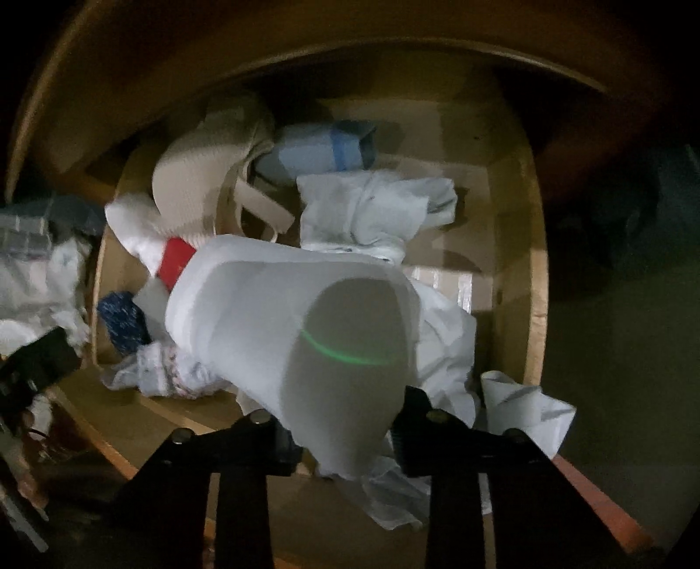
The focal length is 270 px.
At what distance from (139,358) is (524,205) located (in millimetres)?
295

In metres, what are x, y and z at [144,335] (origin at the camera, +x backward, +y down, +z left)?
(-0.190, 0.036, 0.184)

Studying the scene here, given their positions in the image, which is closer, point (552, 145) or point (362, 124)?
point (552, 145)

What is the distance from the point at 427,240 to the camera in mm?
187

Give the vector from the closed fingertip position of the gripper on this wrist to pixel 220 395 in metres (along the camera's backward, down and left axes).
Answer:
(-0.070, 0.048, 0.109)

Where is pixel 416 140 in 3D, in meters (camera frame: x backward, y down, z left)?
(-0.193, -0.128, -0.056)

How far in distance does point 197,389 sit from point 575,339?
311mm

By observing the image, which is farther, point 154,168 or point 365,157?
point 154,168

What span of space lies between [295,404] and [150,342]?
0.662 feet

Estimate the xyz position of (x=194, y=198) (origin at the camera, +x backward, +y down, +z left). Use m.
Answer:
(-0.172, -0.074, 0.118)

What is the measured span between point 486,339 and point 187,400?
0.232 metres

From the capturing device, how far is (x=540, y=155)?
0.111m

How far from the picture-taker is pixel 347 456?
0.077 metres

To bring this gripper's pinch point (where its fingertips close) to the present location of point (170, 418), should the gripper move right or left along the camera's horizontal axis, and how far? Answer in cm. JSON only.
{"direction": "left", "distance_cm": 13.1}

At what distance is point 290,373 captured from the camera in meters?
0.077

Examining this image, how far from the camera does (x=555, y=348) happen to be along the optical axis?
0.655 feet

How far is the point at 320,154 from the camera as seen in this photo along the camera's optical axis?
16.5 centimetres

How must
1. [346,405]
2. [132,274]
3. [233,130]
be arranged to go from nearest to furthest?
1. [346,405]
2. [233,130]
3. [132,274]

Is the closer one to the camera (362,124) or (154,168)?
(362,124)

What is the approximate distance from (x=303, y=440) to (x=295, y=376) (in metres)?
0.021

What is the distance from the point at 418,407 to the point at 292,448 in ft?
0.147

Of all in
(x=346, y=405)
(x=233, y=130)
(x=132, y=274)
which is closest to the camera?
(x=346, y=405)

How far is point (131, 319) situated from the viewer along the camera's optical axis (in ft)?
0.608

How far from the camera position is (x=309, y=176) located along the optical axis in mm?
172

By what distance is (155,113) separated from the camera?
0.091m

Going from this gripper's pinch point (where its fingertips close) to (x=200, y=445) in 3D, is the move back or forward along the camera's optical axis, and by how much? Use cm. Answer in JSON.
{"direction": "back", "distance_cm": 6.5}

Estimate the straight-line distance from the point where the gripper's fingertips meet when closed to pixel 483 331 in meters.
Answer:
0.103
